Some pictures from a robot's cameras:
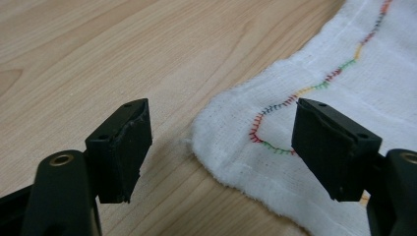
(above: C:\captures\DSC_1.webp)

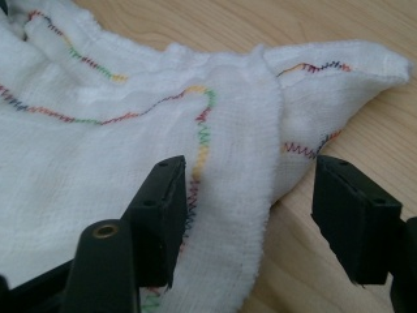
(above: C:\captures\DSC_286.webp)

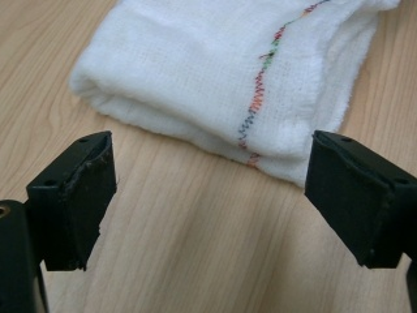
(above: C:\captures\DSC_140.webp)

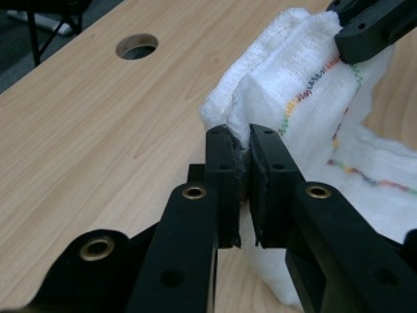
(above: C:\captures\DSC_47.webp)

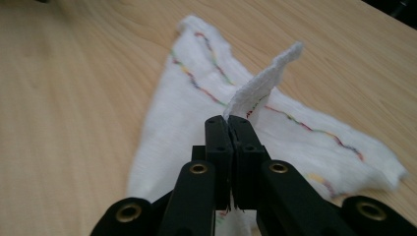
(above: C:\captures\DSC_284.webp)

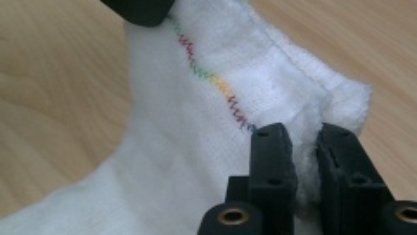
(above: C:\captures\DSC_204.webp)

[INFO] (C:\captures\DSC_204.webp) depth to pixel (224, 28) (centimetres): 13.2
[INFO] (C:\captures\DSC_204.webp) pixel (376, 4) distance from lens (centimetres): 33.0
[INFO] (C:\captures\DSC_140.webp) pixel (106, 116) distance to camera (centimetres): 16.3
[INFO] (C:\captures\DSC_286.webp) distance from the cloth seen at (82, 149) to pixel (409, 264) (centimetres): 11.1
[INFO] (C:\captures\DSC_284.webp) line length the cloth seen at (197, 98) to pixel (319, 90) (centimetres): 13.4
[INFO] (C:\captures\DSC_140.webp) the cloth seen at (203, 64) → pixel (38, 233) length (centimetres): 10.2
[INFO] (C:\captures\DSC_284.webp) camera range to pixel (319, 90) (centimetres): 22.7
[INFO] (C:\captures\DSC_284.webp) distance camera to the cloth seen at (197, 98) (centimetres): 19.5
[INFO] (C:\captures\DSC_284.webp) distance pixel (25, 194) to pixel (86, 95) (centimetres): 9.0
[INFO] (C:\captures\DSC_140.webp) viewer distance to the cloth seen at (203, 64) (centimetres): 13.7
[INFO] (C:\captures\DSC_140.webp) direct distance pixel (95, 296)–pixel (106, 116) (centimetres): 9.6
